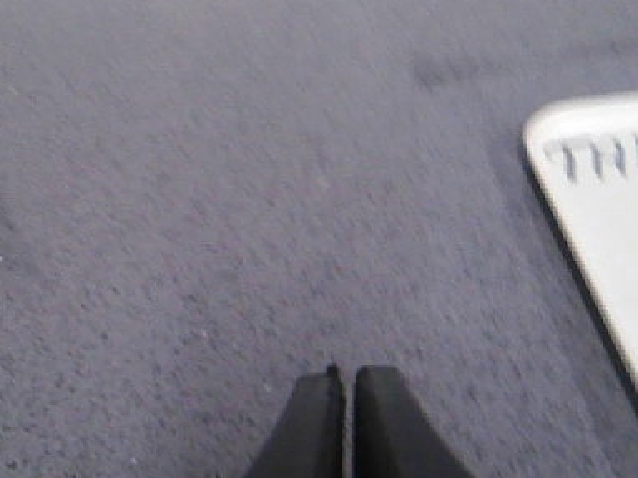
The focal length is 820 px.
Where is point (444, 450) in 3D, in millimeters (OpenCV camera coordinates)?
(14, 24, 92)

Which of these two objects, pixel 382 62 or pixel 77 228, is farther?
pixel 382 62

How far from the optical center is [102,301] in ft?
1.161

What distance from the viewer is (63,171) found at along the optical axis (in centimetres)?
42.4

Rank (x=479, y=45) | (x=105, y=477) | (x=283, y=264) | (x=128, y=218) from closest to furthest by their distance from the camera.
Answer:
1. (x=105, y=477)
2. (x=283, y=264)
3. (x=128, y=218)
4. (x=479, y=45)

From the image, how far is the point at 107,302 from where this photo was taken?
13.88 inches

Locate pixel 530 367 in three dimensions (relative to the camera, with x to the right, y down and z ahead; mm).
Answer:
(82, 50, 314)

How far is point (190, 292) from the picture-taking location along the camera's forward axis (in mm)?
353

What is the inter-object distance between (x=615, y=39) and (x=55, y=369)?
377 mm

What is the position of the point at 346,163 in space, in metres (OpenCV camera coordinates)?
(0.014, -0.039, 0.417)

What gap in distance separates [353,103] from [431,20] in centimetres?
10.9

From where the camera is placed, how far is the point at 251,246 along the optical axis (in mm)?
373

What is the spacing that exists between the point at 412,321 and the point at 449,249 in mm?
47

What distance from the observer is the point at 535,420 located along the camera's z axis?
0.296 metres

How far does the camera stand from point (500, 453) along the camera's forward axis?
0.938 feet

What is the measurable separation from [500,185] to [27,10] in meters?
0.355

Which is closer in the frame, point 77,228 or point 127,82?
point 77,228

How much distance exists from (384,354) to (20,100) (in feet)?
0.926

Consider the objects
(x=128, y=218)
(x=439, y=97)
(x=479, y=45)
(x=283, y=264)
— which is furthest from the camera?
(x=479, y=45)

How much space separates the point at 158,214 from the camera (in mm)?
394

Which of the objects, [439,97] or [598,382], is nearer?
[598,382]

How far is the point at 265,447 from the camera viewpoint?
0.294 feet

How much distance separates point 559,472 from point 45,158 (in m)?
0.300
